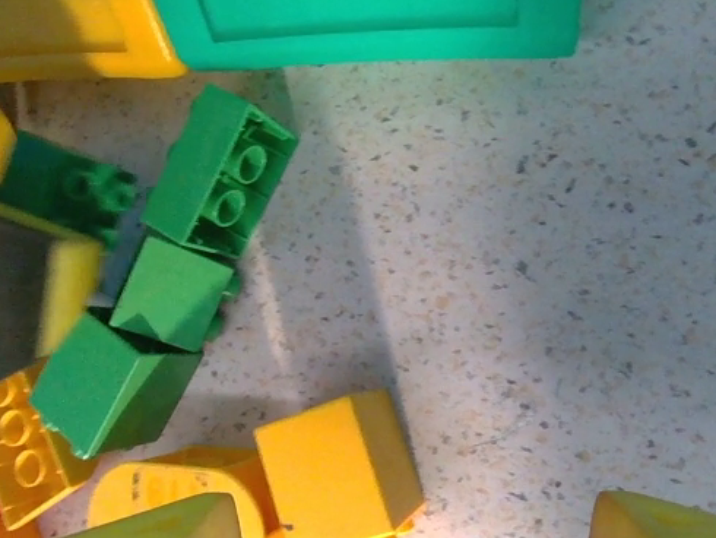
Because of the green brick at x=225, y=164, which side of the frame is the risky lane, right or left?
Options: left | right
left
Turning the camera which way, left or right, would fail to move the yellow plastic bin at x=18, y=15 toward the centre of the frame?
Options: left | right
right
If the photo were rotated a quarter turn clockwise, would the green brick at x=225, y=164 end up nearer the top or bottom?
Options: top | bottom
top
